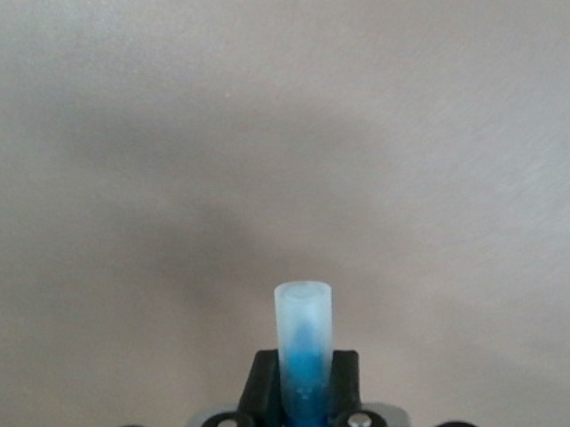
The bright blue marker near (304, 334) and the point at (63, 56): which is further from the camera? point at (63, 56)
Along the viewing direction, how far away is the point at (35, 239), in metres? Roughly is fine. 0.28
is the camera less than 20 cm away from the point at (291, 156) no
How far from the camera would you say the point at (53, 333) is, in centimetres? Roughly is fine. 28
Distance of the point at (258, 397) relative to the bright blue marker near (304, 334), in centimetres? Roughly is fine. 2
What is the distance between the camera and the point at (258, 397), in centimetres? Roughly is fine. 14
